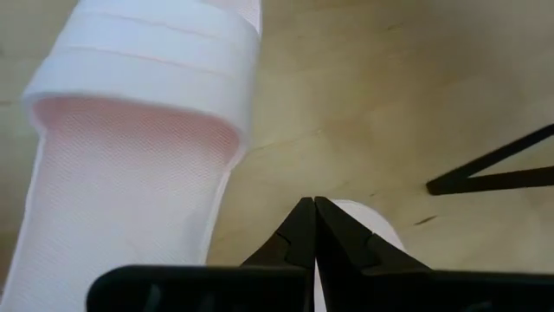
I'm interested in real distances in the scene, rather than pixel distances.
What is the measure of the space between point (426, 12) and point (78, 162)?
0.34 m

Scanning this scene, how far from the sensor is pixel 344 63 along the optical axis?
236 millimetres

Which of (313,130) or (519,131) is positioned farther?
(519,131)

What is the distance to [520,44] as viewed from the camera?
0.35m

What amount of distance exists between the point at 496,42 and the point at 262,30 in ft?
0.98

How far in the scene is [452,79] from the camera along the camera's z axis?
28.5 cm

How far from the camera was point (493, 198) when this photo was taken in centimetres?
27.0

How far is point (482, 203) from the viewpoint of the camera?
26.2cm

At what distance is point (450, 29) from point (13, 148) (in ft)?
1.26

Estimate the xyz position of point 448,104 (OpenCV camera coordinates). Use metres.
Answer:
(0.167, -0.054, 0.274)

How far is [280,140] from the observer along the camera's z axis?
0.652 feet

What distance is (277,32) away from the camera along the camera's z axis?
0.22 meters

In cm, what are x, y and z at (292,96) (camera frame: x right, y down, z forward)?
(0.9, -4.7, 21.0)

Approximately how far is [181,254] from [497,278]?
152mm

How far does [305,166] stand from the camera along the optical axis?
0.20m

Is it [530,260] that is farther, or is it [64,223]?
[530,260]

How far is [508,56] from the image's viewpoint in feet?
1.09

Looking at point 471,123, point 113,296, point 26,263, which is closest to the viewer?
point 113,296

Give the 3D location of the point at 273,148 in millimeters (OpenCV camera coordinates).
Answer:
(-4, -7, 196)

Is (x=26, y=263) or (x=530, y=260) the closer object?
(x=26, y=263)

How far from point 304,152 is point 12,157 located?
16.7 centimetres

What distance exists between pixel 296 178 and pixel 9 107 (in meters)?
0.17

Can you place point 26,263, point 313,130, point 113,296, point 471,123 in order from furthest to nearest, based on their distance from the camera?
point 471,123 → point 313,130 → point 26,263 → point 113,296
